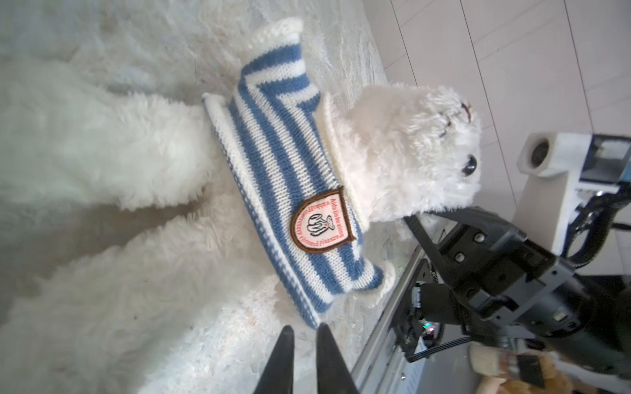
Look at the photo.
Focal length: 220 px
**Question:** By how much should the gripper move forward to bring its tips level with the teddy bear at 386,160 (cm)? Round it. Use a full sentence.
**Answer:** To be level with the teddy bear at 386,160, the gripper must still advance 8 centimetres.

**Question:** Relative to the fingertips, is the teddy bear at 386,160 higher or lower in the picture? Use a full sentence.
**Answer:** In the picture, the teddy bear at 386,160 appears higher than the fingertips.

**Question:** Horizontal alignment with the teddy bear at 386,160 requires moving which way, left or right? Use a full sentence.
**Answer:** In this image, the teddy bear at 386,160 sits on the gripper's right.

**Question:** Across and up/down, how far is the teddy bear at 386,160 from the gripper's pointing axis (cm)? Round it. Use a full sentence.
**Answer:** The sideways and vertical offset from the gripper's axis to the teddy bear at 386,160 is 5 centimetres to the right and 5 centimetres up.

